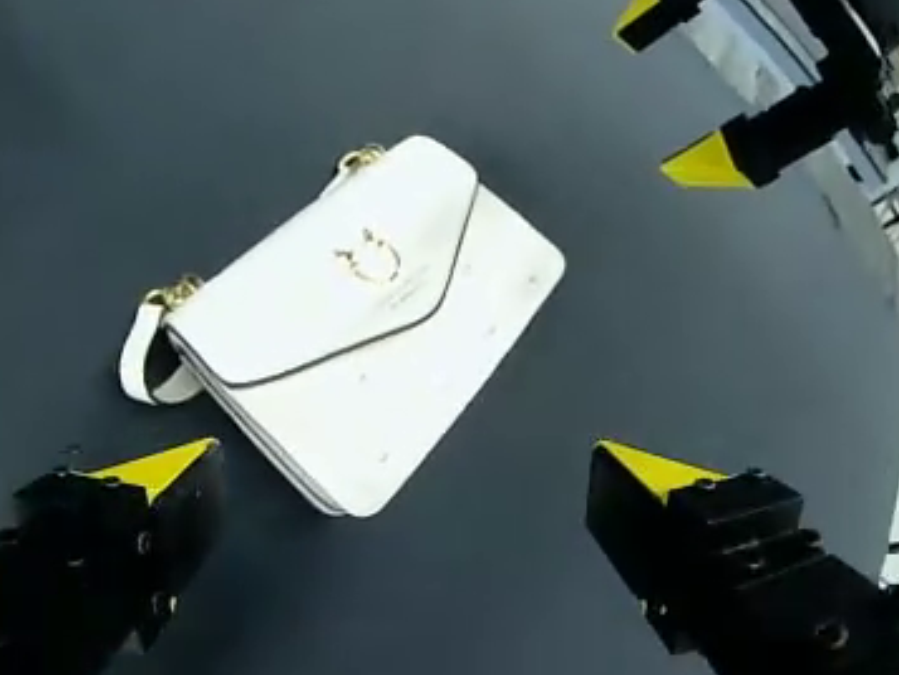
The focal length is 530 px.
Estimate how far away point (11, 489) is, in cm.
21.5
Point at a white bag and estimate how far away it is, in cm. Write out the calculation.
Position in the image: (353, 318)
Edges: (258, 245), (462, 409)
Apparent size = sqrt((462 - 258)^2 + (409 - 245)^2) = 262 px
True size ≈ 13.4 cm
Distance from the camera = focal length * true size / apparent size = 530 * 13.4 / 262 = 27.1 cm
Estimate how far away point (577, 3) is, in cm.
57.9
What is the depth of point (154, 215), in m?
0.31
